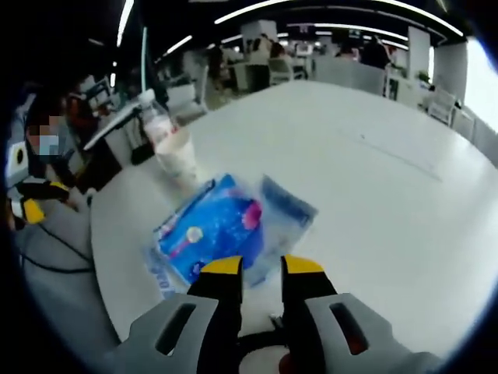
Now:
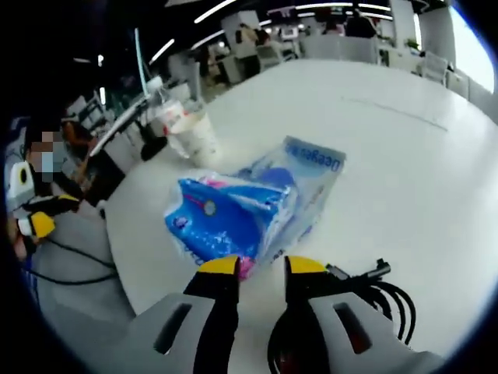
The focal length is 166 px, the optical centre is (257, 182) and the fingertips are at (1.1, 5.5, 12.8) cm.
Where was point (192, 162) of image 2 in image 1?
[173, 181]
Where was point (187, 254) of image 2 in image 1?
[153, 274]
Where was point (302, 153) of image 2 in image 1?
[275, 198]
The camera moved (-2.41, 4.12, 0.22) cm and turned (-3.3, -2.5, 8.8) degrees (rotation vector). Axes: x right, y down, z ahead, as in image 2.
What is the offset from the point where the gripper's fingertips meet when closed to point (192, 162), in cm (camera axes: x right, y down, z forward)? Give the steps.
Match in image 1: (173, 181)
Lens distortion: small
Without the rotation = (173, 181) rotated by (3.3, 2.5, -8.8) degrees = (182, 184)
Parallax in y = 184 - 162 = 22 px
Pixels from centre = 184 - 182 = 2 px
Depth = (focal length * move down - pixels from centre * move ahead) / parallax = (166 * 4.12 - 2 * 0.22) / 22 = (683.92 - 0.44) / 22 = 683.48 / 22 = 31.1 cm
Right of the camera ≈ -12.9 cm
Down from the camera ≈ -4.0 cm
Offset = (right, down, depth) - fingertips = (-12.9, -4.0, 31.1) - (1.1, 5.5, 12.8) = (-14.0, -9.5, 18.3) cm
Between the fingers? no
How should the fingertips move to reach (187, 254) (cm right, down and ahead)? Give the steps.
Match in image 1: (153, 274)
Lens distortion: too large to triangulate
Depth ≈ 15.2 cm
Right of the camera ≈ -7.4 cm
Down from the camera ≈ 7.6 cm
Offset = (right, down, depth) - fingertips = (-7.4, 7.6, 15.2) - (1.1, 5.5, 12.8) = (-8.5, 2.1, 2.4) cm
Between the fingers? no
